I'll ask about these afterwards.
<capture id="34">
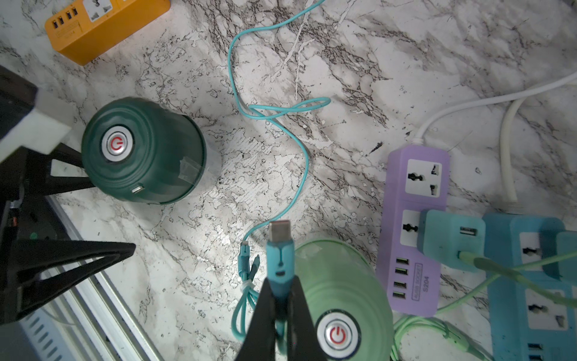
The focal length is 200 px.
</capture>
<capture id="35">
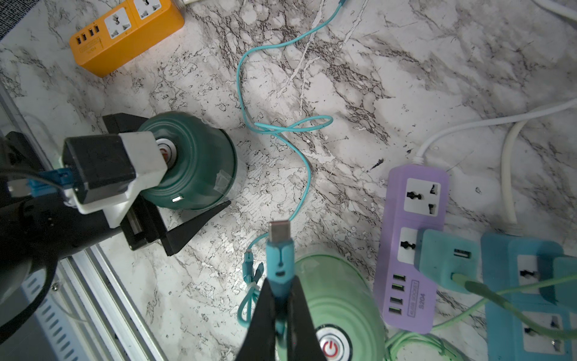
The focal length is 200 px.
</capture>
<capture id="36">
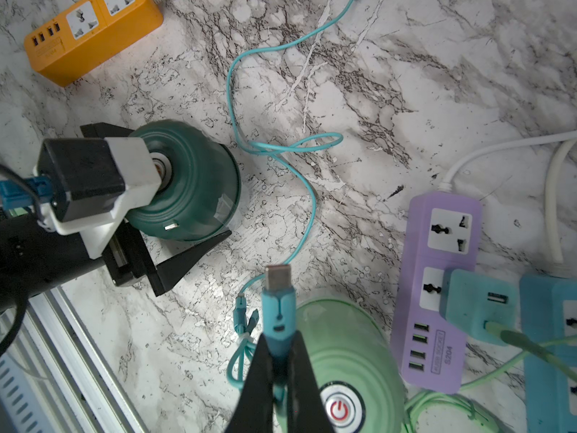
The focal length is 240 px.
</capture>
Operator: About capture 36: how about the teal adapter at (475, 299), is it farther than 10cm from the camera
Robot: Yep.
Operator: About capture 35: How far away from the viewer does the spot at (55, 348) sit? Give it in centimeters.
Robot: 27.5cm from the camera.
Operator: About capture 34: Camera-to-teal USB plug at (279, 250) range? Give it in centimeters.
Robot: About 7.7cm.
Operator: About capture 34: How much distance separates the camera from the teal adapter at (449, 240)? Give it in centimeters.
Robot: The teal adapter at (449, 240) sits about 16.0cm away.
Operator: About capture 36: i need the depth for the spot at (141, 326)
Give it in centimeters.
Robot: 27.1cm, roughly.
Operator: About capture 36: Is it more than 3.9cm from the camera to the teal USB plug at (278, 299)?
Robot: Yep.
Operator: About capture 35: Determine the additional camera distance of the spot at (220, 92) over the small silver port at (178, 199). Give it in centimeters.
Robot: Depth difference is 13.2cm.
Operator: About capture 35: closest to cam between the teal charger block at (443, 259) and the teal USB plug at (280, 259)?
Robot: The nearer one is the teal USB plug.
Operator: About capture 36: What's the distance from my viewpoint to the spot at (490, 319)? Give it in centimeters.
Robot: It's roughly 17.1cm from the lens.
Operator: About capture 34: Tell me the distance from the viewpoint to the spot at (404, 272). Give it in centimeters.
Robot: Roughly 20.4cm from the viewpoint.
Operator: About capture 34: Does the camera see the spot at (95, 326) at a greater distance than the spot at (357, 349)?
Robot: Yep.
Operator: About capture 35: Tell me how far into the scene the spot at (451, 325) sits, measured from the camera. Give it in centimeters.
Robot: I'd estimate 22.9cm.
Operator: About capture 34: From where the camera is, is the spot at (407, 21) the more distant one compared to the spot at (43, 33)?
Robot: Nope.
